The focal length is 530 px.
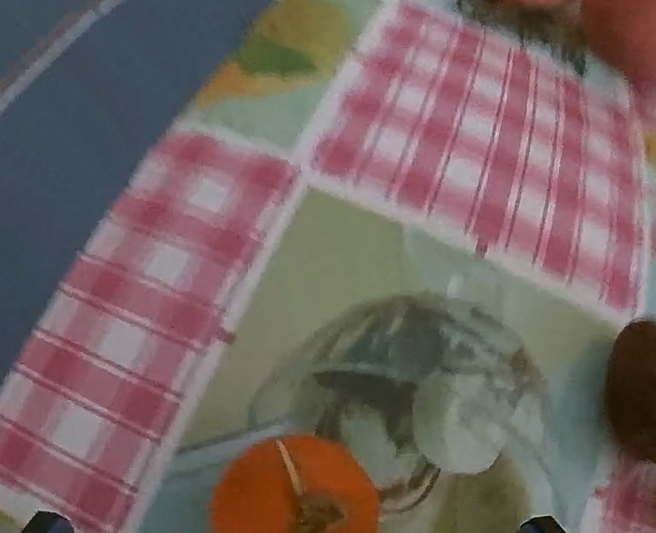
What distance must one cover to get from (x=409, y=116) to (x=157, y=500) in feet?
0.491

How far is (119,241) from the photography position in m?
0.145

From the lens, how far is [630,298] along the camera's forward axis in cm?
16.2

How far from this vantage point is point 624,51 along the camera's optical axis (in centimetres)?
23.2

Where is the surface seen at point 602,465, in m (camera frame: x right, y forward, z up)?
(0.083, 0.133, -0.055)

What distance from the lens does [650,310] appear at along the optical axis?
161mm

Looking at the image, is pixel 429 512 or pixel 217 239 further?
pixel 217 239

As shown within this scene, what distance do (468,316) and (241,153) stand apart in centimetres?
8.7

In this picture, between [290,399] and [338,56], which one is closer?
[290,399]

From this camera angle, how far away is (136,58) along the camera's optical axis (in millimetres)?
187

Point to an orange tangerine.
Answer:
(294,514)

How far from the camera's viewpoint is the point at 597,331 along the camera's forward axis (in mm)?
154

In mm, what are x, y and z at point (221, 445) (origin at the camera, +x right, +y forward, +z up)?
(-26, 121, -43)

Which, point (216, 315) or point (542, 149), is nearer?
point (216, 315)

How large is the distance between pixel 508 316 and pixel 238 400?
0.083 metres

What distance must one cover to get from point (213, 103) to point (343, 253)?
74mm

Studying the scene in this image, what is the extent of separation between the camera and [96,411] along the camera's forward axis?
12.0 centimetres

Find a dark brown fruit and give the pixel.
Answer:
(653, 394)

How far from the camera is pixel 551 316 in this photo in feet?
0.504
